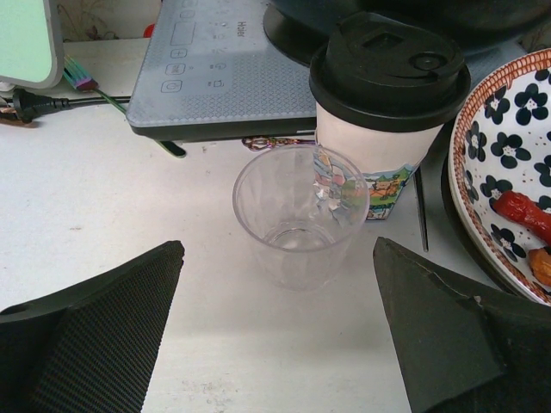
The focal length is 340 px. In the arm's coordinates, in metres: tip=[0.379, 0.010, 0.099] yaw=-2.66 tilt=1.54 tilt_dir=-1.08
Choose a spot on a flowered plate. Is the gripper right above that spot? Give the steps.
Flowered plate: at (500, 148)
Spot straight below the gripper: (275, 320)
Error right in the picture ≈ 0.162 m
Error up in the picture ≈ 0.104 m
Picture right, in the arm's axes = (cos(yaw), sin(yaw)) = (cos(-2.66), sin(-2.66)) = (-0.886, -0.463)
Picture up, in the arm's axes = (-sin(yaw), cos(yaw)) = (0.463, -0.886)
Move = error right × picture right + error up × picture up = 0.162 × (-0.886, -0.463) + 0.104 × (0.463, -0.886) = (-0.095, -0.167) m
Goal = tip + move = (0.379, 0.010) + (-0.095, -0.167) = (0.284, -0.157) m
Distance to move = √((-0.095)² + (-0.167)²) = 0.192 m
Lined up (within 0.02 m)? 0.192 ≥ 0.02, so no
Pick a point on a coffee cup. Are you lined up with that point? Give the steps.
Coffee cup: at (391, 79)
Spot straight below the gripper: (275, 320)
Error right in the picture ≈ 0.063 m
Error up in the picture ≈ 0.072 m
Picture right, in the arm's axes = (cos(yaw), sin(yaw)) = (cos(-2.66), sin(-2.66)) = (-0.886, -0.463)
Picture up, in the arm's axes = (-sin(yaw), cos(yaw)) = (0.463, -0.886)
Move = error right × picture right + error up × picture up = 0.063 × (-0.886, -0.463) + 0.072 × (0.463, -0.886) = (-0.022, -0.093) m
Goal = tip + move = (0.379, 0.010) + (-0.022, -0.093) = (0.357, -0.083) m
Distance to move = √((-0.022)² + (-0.093)²) = 0.096 m
Lined up (within 0.02 m)? 0.096 ≥ 0.02, so no
